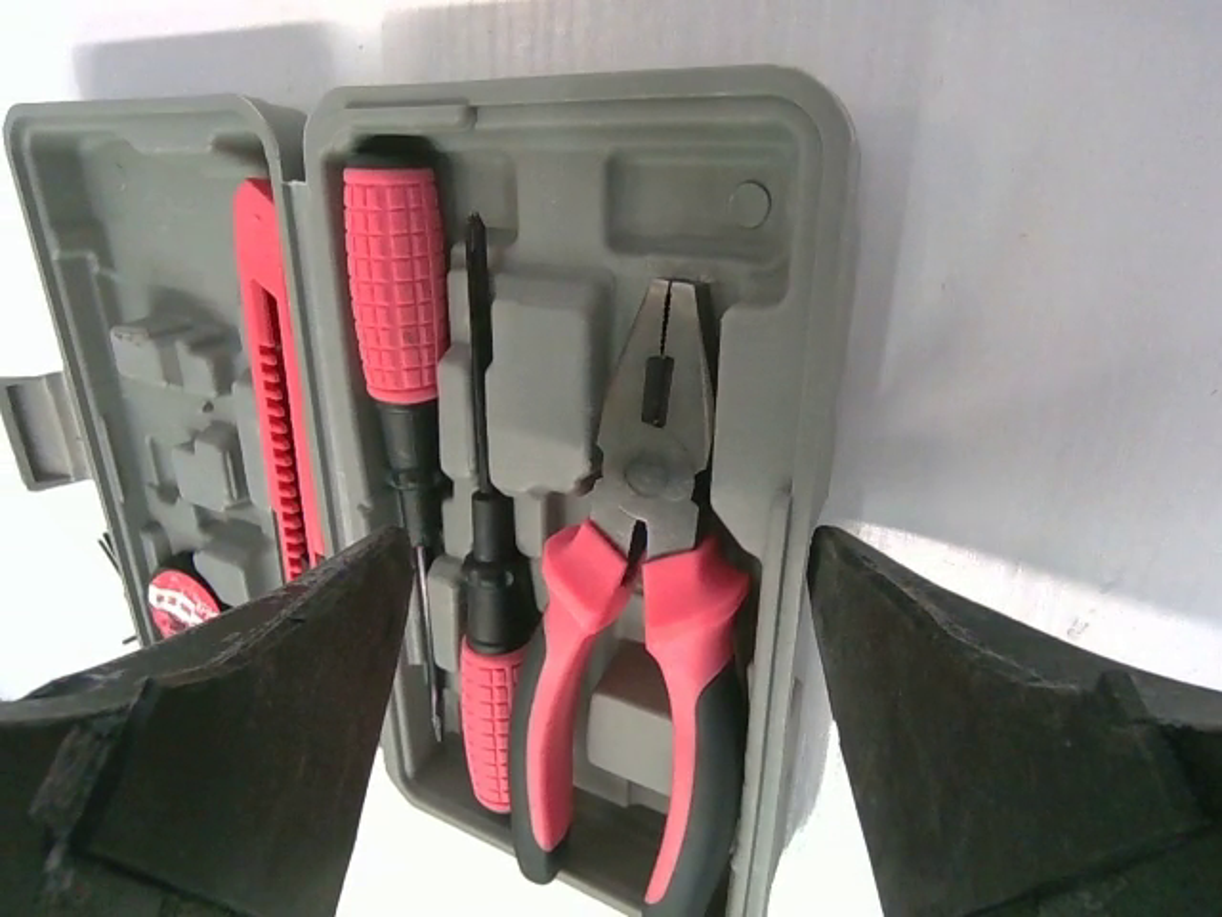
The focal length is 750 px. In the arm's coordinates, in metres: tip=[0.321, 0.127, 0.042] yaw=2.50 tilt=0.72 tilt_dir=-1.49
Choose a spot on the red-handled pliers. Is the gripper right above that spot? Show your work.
Red-handled pliers: at (655, 428)
Going straight down, the gripper lands at: (630, 524)
Gap right in the picture ~ 0.004 m
Gap up in the picture ~ 0.021 m
Picture right, in the arm's axes = (cos(yaw), sin(yaw)) = (cos(2.50), sin(2.50)) = (-0.801, 0.598)
Picture up, in the arm's axes = (-sin(yaw), cos(yaw)) = (-0.598, -0.801)
Move = gap right * picture right + gap up * picture up = 0.004 * (-0.801, 0.598) + 0.021 * (-0.598, -0.801) = (-0.016, -0.014) m
Goal = tip + move = (0.321, 0.127) + (-0.016, -0.014) = (0.305, 0.113) m
Distance to move = sqrt((-0.016)**2 + (-0.014)**2) = 0.021 m
Lined up (within 0.02 m)? 0.021 >= 0.02, so no
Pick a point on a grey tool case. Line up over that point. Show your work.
Grey tool case: at (711, 176)
Going straight down, the gripper lands at: (630, 524)
Gap right in the picture ~ 0.009 m
Gap up in the picture ~ 0.069 m
Picture right, in the arm's axes = (cos(yaw), sin(yaw)) = (cos(2.50), sin(2.50)) = (-0.801, 0.598)
Picture up, in the arm's axes = (-sin(yaw), cos(yaw)) = (-0.598, -0.801)
Move = gap right * picture right + gap up * picture up = 0.009 * (-0.801, 0.598) + 0.069 * (-0.598, -0.801) = (-0.048, -0.050) m
Goal = tip + move = (0.321, 0.127) + (-0.048, -0.050) = (0.273, 0.077) m
Distance to move = sqrt((-0.048)**2 + (-0.050)**2) = 0.069 m
Lined up before the move (within 0.02 m)? 0.069 >= 0.02, so no
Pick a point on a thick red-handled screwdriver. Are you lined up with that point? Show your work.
Thick red-handled screwdriver: at (392, 211)
Going straight down, the gripper lands at: (630, 524)
Gap right in the picture ~ -0.059 m
Gap up in the picture ~ 0.061 m
Picture right, in the arm's axes = (cos(yaw), sin(yaw)) = (cos(2.50), sin(2.50)) = (-0.801, 0.598)
Picture up, in the arm's axes = (-sin(yaw), cos(yaw)) = (-0.598, -0.801)
Move = gap right * picture right + gap up * picture up = -0.059 * (-0.801, 0.598) + 0.061 * (-0.598, -0.801) = (0.011, -0.084) m
Goal = tip + move = (0.321, 0.127) + (0.011, -0.084) = (0.332, 0.043) m
Distance to move = sqrt(0.011**2 + (-0.084)**2) = 0.085 m
Lined up (within 0.02 m)? 0.085 >= 0.02, so no
